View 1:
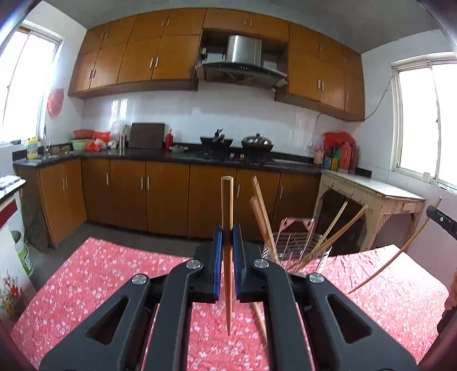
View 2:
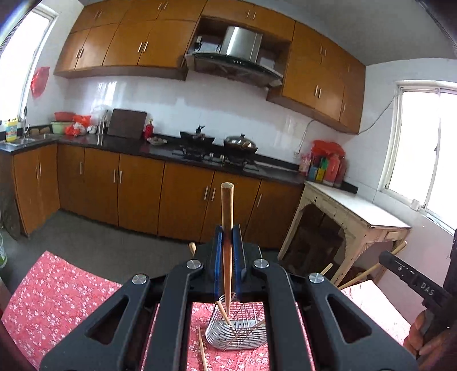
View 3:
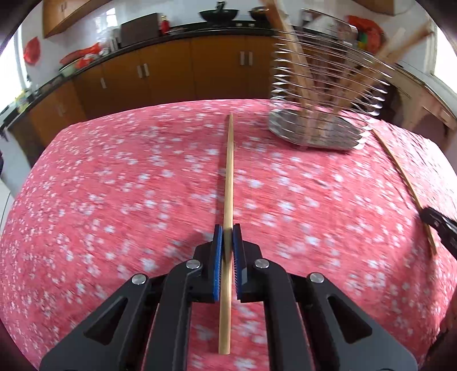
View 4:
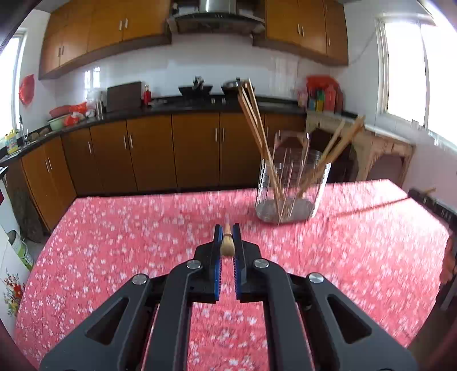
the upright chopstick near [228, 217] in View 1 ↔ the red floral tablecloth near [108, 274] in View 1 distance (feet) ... 1.3
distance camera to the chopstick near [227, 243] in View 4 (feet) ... 0.4
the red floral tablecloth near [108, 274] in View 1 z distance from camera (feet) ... 1.0
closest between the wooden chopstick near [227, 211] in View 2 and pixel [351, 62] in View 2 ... wooden chopstick near [227, 211] in View 2
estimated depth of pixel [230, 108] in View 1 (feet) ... 5.9
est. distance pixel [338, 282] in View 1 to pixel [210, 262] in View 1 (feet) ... 1.5
